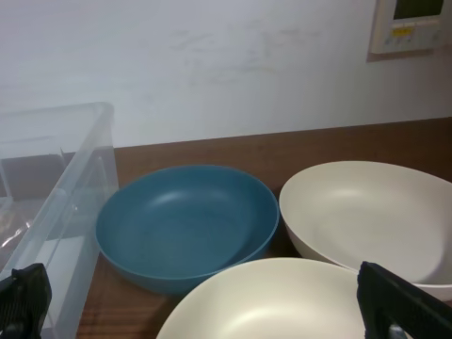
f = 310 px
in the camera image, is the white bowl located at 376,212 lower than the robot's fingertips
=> No
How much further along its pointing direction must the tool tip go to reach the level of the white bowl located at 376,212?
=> 25.1 cm
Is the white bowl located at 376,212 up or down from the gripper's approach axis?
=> Down
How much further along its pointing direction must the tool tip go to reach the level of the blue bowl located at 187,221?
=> 25.7 cm
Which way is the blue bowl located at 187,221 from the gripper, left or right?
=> Left
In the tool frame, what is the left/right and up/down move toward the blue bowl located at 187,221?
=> Left by 1.3 cm, down by 15.4 cm
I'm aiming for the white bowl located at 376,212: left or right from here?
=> Right
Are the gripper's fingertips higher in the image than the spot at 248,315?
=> Yes
